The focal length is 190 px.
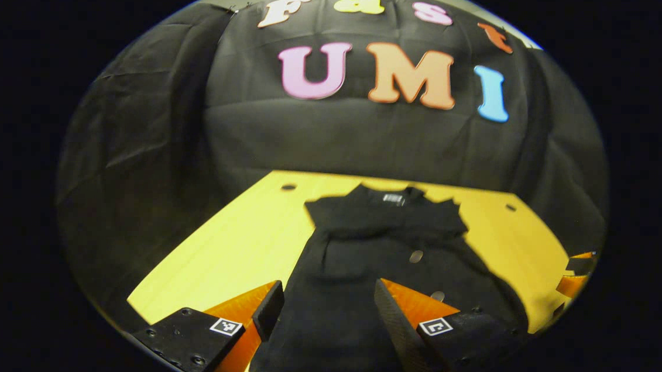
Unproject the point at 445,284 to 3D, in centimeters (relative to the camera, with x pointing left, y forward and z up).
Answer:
(-17.0, 19.8, -16.2)

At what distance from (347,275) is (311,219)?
0.162m

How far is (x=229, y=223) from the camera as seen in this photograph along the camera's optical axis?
38.8 cm

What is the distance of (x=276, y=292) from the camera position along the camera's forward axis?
0.341ft

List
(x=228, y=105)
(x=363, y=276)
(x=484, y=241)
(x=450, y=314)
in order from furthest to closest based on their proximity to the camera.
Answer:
(x=228, y=105) > (x=484, y=241) > (x=363, y=276) > (x=450, y=314)

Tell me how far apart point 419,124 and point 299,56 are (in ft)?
1.881

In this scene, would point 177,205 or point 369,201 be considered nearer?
point 369,201

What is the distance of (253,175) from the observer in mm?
799

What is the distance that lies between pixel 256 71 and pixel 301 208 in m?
0.723

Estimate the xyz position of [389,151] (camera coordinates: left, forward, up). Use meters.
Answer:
(-0.216, 0.654, 0.146)

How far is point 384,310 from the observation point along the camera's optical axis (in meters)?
0.088

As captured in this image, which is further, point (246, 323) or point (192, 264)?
point (192, 264)

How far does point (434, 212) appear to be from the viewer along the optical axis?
1.182ft

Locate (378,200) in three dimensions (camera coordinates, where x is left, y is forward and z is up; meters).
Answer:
(-0.118, 0.443, -0.041)

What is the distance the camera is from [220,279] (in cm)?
23.3

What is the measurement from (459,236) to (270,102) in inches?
31.85

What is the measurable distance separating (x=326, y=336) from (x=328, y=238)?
19.1 centimetres

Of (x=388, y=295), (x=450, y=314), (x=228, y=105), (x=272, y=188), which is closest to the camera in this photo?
(x=450, y=314)

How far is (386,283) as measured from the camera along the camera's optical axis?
114mm

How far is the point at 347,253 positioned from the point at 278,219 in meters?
0.199

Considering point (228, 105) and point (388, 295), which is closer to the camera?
point (388, 295)

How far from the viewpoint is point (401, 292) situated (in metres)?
0.096

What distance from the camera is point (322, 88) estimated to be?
620 millimetres
